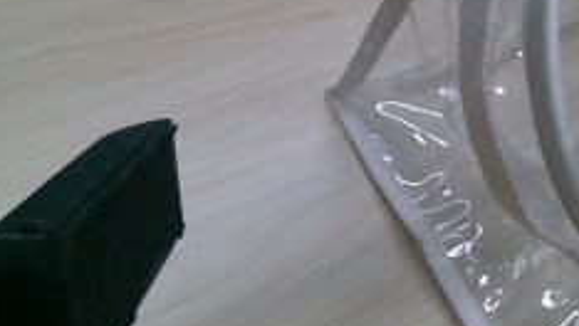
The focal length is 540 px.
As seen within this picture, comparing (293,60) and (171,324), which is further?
(293,60)

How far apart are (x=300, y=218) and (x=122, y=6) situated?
6.81 inches

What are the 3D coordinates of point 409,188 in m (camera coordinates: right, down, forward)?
(0.062, 0.013, 0.275)

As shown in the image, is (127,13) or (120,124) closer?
(120,124)

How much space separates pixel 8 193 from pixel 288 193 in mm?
134

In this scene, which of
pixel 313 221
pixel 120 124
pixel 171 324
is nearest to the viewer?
pixel 171 324

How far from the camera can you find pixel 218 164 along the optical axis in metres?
0.285

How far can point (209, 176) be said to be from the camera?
0.281 meters

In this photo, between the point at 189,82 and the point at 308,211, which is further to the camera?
the point at 189,82

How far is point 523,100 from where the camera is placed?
30.1 cm

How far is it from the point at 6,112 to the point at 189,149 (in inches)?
3.85

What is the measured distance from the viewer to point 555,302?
251mm

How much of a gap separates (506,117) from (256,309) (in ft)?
0.567

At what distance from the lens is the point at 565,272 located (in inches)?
10.11

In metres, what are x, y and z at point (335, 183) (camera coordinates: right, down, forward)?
(0.024, 0.011, 0.279)

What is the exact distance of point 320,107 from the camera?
0.300 m

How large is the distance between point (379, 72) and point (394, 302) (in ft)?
0.431

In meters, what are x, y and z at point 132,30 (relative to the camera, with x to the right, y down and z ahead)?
(-0.091, -0.078, 0.323)

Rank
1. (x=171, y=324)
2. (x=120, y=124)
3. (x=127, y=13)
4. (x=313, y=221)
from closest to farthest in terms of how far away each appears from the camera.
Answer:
(x=171, y=324)
(x=313, y=221)
(x=120, y=124)
(x=127, y=13)

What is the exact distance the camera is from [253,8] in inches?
13.09

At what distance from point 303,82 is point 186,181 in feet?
0.279

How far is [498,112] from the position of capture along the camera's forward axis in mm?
298

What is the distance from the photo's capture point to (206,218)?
27.1cm
